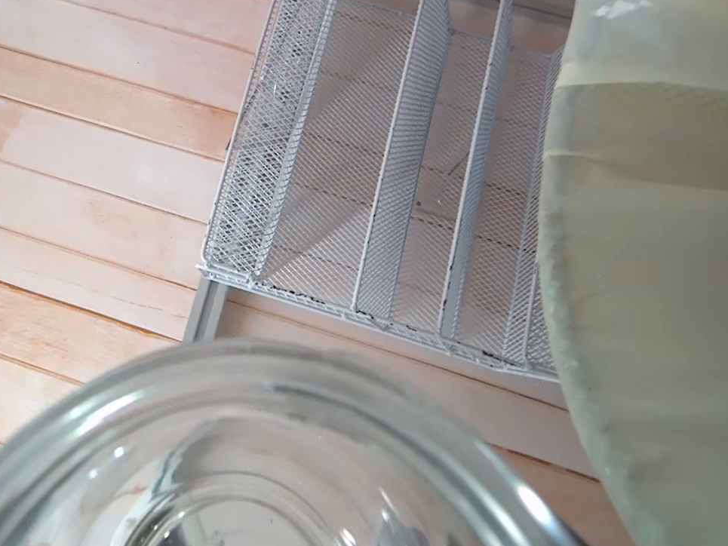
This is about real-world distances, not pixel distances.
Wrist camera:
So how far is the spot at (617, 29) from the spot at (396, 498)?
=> 19.3 cm
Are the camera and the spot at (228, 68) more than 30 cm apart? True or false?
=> true
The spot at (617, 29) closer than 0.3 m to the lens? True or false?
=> true
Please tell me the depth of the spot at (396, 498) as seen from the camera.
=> 7.1 cm
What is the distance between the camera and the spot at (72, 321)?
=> 48.2 cm
